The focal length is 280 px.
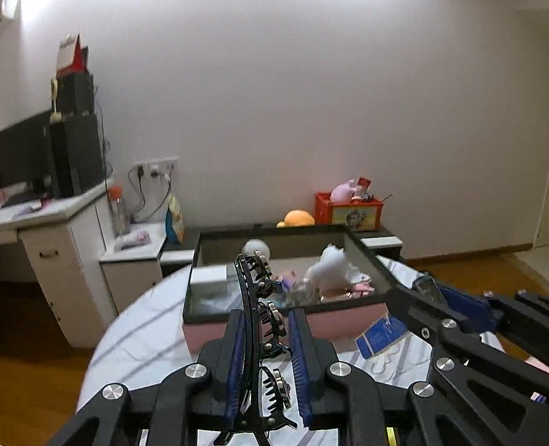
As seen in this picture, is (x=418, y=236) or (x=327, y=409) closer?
(x=327, y=409)

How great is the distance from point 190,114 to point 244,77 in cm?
33.1

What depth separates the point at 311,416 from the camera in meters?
0.062

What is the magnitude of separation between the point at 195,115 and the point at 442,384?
1428mm

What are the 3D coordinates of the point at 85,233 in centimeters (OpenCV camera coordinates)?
(-79.5, 2.8, 96.2)

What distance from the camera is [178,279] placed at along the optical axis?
0.444 metres

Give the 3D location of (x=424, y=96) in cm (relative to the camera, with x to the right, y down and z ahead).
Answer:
(93.7, -80.8, 141.4)

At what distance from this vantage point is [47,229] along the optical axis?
80.8 cm

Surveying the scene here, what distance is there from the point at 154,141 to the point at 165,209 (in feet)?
1.219

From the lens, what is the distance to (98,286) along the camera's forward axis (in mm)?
1030

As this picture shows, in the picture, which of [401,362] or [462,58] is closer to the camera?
[401,362]

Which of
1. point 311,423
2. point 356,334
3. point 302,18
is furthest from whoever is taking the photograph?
point 302,18

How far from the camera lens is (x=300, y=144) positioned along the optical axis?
1423mm

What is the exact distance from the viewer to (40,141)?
0.991m

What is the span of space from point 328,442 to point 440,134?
6.141ft

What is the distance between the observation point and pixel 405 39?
1.266 metres

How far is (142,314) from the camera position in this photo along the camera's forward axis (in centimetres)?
35.0

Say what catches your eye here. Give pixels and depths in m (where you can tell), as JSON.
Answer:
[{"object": "desk", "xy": [47, 238], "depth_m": 0.822}, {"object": "blue box", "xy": [387, 334], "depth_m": 0.152}, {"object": "long black hair clip", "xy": [259, 305]}]
